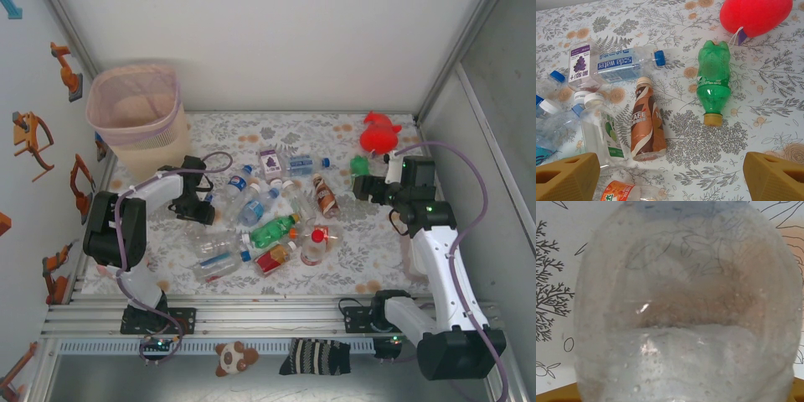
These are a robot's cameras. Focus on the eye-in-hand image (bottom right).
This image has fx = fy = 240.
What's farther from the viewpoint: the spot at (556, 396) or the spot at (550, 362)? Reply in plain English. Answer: Of the spot at (556, 396) and the spot at (550, 362), the more remote from the camera is the spot at (550, 362).
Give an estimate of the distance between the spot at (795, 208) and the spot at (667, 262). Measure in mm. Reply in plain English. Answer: Measured in 3D, the distance from the spot at (795, 208) to the spot at (667, 262) is 47 mm.
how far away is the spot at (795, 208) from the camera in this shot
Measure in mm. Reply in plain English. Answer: Along the camera's viewing axis, the spot at (795, 208) is 77 mm out.
